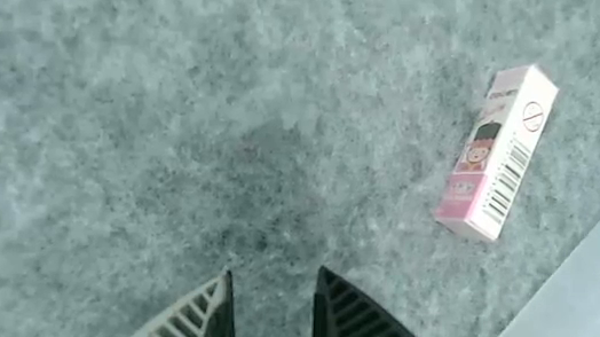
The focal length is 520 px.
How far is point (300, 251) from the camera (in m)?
0.175
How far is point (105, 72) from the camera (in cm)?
14.7
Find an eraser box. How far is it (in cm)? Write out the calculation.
Position in the image: (496, 151)
Endpoints: (469, 137), (528, 162)
Apparent size = sqrt((528 - 469)**2 + (162 - 137)**2) = 64 px
Physical size ~ 2.4 cm
Distance = focal length * physical size / apparent size = 520 * 2.4 / 64 = 19.5 cm
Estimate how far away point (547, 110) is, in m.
0.209
